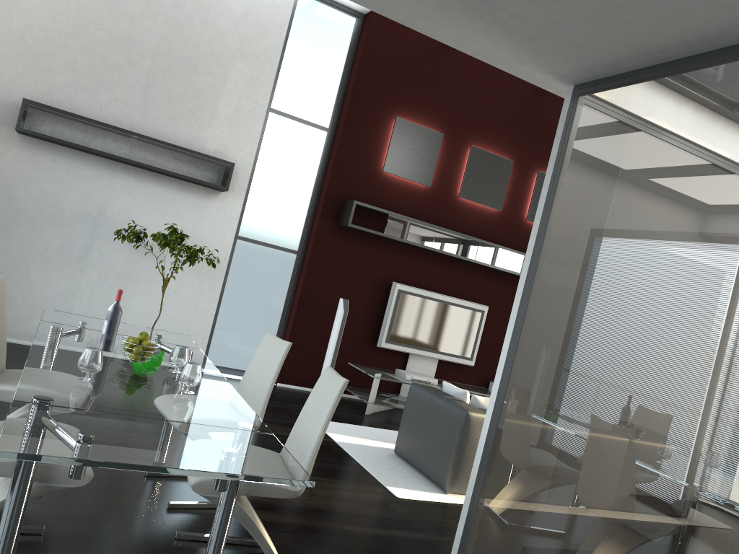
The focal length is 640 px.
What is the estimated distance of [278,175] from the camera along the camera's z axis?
24.3ft

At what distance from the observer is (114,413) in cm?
229

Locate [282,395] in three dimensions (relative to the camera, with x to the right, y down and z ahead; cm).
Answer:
(-94, 128, 692)

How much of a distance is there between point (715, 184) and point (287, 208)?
550 centimetres

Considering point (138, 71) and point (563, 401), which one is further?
point (138, 71)

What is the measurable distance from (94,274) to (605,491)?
5.47 metres

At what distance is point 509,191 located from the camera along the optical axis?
27.8 ft

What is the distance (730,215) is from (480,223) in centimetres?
594

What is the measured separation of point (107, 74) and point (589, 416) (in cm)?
569

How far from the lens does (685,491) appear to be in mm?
2326

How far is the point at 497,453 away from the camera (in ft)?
10.8

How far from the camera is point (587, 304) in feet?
9.73

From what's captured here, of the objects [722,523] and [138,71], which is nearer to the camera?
[722,523]

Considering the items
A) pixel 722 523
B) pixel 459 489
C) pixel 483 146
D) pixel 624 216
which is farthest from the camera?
pixel 483 146

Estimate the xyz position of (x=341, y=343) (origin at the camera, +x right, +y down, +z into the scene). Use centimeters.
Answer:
(-33, 79, 769)

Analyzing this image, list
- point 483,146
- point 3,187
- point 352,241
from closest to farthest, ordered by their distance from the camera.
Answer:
point 3,187 → point 352,241 → point 483,146

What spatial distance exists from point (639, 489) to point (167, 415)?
185 cm

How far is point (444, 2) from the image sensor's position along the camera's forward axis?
2.83 m

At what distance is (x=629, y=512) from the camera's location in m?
2.51

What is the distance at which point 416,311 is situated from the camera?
785cm

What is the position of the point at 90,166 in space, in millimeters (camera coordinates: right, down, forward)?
(-2783, -1098, 6385)

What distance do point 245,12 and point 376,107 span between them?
1790 millimetres
